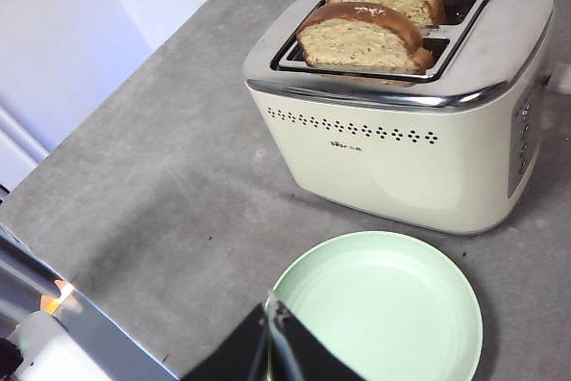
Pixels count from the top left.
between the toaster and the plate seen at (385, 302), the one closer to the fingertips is the toaster.
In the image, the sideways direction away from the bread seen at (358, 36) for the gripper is left.
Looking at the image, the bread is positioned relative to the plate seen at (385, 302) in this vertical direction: up.
